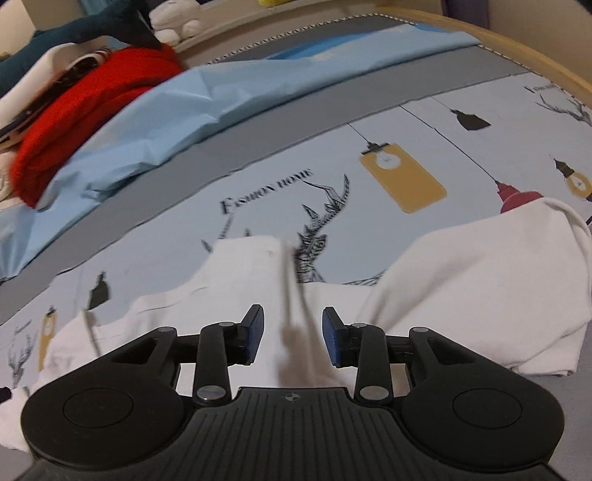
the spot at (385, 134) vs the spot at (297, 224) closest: The spot at (297, 224).
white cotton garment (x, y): (462, 281)
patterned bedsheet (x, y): (278, 177)
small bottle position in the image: Small bottle not found.
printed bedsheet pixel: (258, 184)
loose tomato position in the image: Loose tomato not found.
